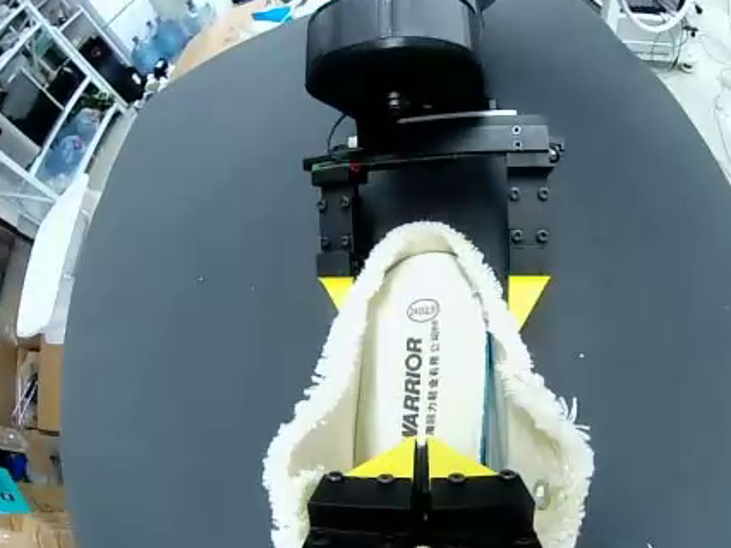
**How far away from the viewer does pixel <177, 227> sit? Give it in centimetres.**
About 31.1 centimetres.

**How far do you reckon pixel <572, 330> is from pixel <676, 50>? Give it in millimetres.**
About 1890 millimetres.

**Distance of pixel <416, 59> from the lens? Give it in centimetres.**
About 10.2 centimetres.

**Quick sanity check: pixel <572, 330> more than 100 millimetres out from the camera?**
Yes.

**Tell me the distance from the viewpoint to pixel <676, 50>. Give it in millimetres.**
About 975 millimetres.

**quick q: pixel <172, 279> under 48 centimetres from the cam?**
Yes.

